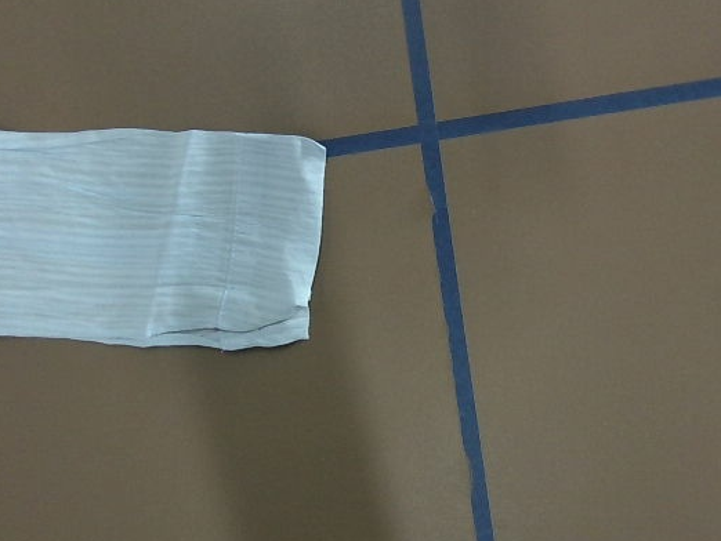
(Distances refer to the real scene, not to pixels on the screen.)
[INFO] Euclidean distance the point at (x=674, y=177) to the point at (x=119, y=525): 0.374 metres
[INFO] Euclidean distance the point at (x=659, y=423) to the point at (x=413, y=153): 0.204 metres
[INFO] Euclidean distance the point at (x=543, y=235) to the point at (x=602, y=44): 0.107 metres
[INFO] sensor-to-point at (x=602, y=44) distance: 0.338 metres
[INFO] range to the point at (x=119, y=525): 0.383 metres
[INFO] depth at the point at (x=359, y=423): 0.366 metres
[INFO] the point at (x=674, y=177) depth: 0.340 metres
